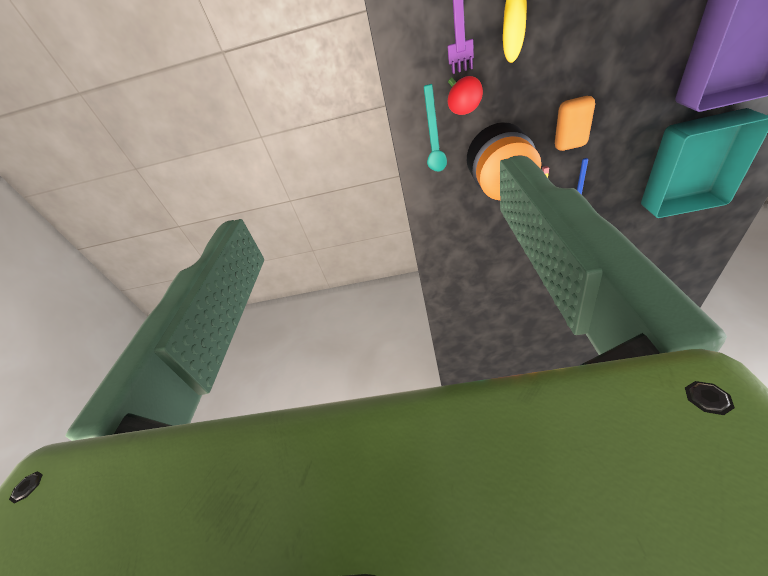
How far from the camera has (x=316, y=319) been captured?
1.974 m

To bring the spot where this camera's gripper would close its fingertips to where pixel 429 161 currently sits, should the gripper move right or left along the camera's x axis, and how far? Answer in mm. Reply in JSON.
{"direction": "right", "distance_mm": 97}

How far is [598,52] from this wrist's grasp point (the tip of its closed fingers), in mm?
683

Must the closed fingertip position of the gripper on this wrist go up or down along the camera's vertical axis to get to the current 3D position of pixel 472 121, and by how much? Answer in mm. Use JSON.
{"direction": "up", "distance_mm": 285}

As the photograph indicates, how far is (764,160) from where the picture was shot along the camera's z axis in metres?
0.730

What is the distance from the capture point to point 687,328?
60 mm

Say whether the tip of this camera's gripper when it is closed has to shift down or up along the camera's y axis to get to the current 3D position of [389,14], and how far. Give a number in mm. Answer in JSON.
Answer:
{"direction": "up", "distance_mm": 396}

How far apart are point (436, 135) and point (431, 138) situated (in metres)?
0.011

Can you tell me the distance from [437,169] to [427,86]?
0.500ft

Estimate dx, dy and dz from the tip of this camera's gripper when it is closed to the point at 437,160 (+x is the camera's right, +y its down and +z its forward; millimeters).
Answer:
(112, -224, 544)

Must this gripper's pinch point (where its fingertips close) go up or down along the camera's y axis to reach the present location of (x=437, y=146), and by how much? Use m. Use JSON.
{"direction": "up", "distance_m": 0.247}

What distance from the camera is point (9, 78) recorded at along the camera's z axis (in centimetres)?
132.5

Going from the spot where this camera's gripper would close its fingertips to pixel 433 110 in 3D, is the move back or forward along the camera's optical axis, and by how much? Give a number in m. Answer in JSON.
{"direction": "forward", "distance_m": 0.485}

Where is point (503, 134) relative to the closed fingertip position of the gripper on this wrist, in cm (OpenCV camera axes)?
(22.0, -24.5, 47.4)

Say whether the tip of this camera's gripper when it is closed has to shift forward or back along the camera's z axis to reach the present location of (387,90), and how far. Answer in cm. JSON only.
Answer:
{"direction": "forward", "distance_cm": 46.5}

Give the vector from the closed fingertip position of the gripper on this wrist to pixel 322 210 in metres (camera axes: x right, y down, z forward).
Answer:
(-0.313, -0.370, 1.631)

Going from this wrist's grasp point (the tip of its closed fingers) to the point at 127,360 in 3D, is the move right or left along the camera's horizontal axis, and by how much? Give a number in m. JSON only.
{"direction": "left", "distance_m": 0.061}

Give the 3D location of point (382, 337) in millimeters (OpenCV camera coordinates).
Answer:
(-8, 256, 1774)

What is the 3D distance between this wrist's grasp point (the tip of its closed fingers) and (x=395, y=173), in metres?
1.601
